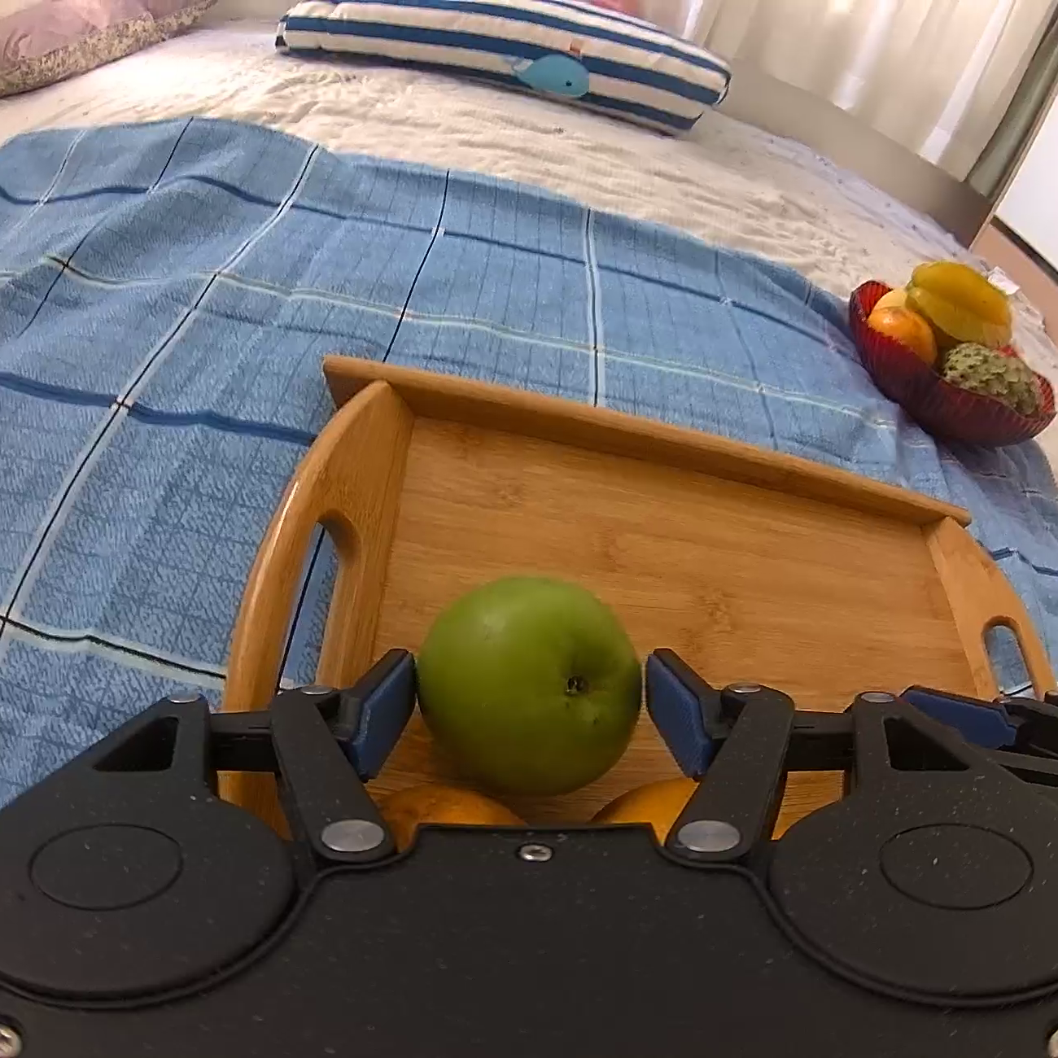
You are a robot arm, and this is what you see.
Of the pair the large green apple and the wooden tray, the one farther out is the wooden tray.
